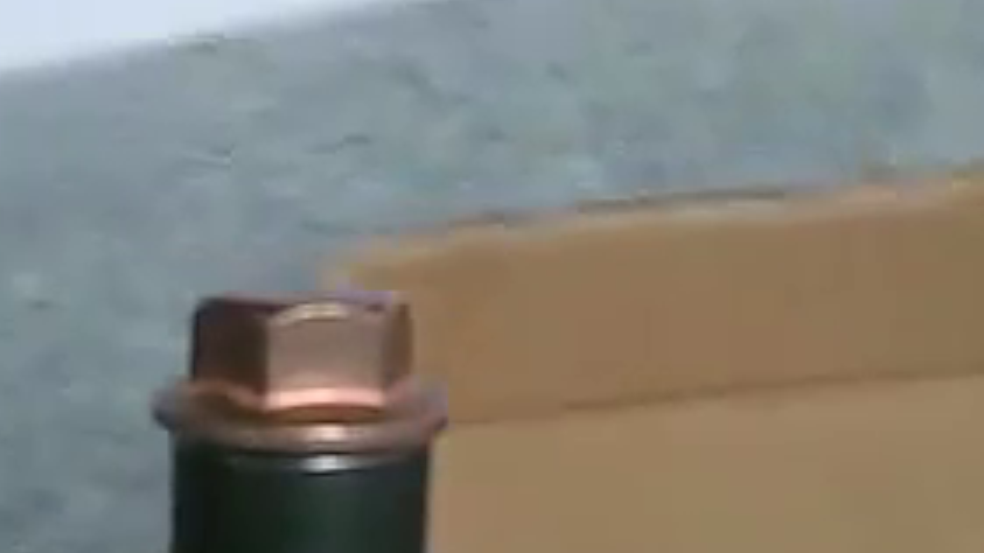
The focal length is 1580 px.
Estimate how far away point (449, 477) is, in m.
0.269
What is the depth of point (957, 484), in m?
0.252
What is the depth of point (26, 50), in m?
0.409
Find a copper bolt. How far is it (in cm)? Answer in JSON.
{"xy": [292, 372], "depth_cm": 10.3}
